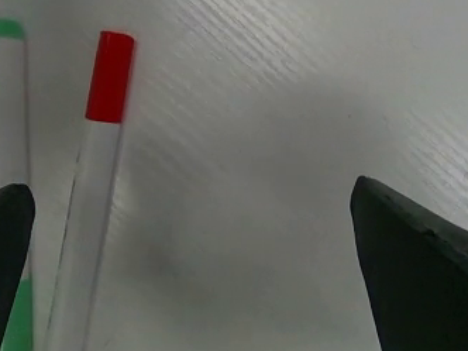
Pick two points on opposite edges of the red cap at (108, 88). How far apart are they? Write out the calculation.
True size ≈ 3.0 cm
Edge pixels: (102, 122), (118, 33)
Size in the image = sqrt((118 - 102)^2 + (122 - 33)^2) = 90 px
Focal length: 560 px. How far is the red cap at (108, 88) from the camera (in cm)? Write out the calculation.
Distance = focal length * true size / size in the image = 560 * 3.0 / 90 = 18.7 cm
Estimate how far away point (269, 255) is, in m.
0.189
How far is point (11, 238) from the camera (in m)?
0.133
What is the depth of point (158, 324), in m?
0.195
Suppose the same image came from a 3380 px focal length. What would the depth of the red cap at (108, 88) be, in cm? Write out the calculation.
Distance = focal length * true size / size in the image = 3380 * 3.0 / 90 = 112.7 cm
